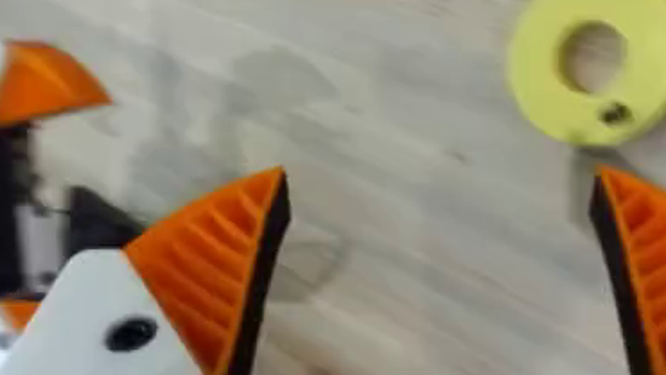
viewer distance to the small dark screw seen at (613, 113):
30.0 cm.
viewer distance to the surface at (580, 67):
32.5 cm.
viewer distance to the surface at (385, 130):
41.4 cm.
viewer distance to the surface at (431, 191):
39.7 cm.
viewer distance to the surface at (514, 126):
35.6 cm.
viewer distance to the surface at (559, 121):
32.3 cm.
